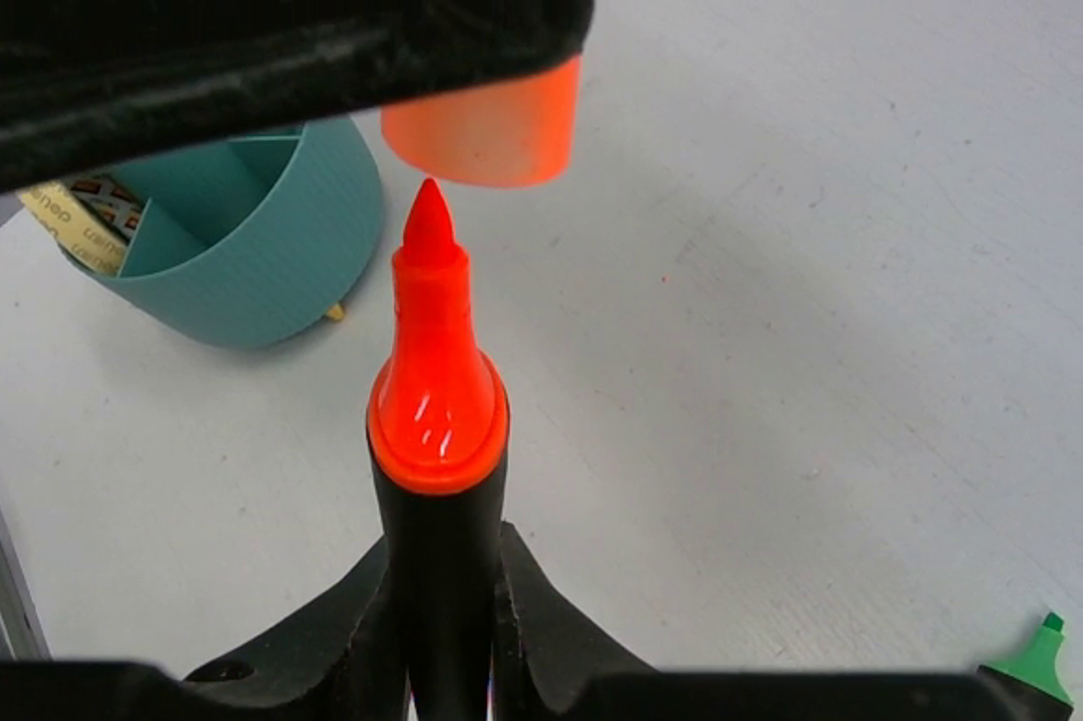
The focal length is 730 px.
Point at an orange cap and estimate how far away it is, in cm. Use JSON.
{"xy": [495, 135], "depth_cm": 6.0}
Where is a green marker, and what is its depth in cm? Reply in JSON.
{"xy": [1027, 673], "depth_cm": 24.2}
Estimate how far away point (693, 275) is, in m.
0.339
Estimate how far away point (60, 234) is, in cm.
31.3
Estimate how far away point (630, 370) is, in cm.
33.4
